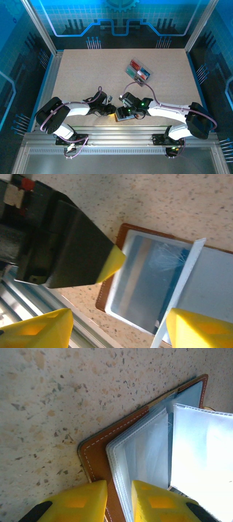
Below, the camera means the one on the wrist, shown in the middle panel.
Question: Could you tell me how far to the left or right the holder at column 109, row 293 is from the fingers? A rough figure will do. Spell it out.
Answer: One centimetre left.

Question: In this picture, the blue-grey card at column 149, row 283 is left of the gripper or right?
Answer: Right.

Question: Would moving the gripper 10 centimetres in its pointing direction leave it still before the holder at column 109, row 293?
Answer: No.

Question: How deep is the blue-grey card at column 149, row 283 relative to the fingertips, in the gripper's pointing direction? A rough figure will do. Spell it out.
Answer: Five centimetres.

